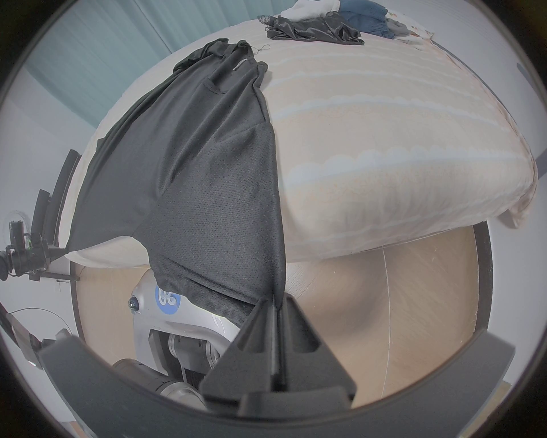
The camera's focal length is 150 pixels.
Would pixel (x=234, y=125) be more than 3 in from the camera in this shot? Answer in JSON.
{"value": true}
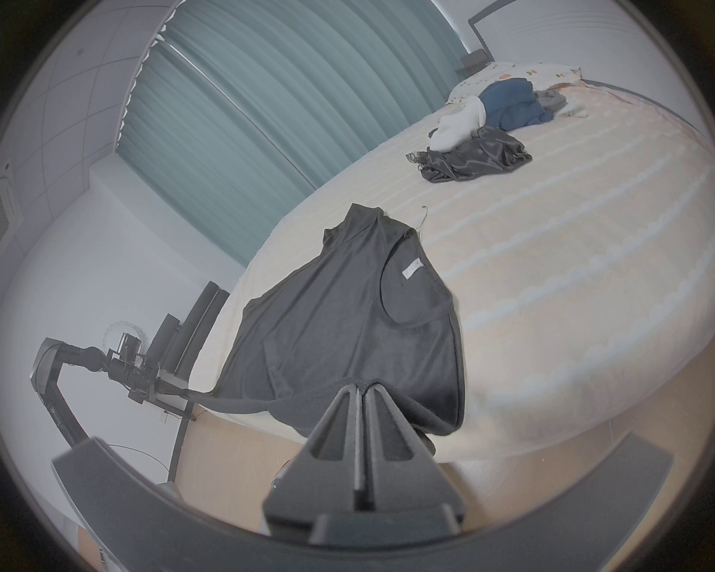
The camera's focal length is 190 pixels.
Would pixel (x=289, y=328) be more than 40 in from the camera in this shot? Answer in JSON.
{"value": false}
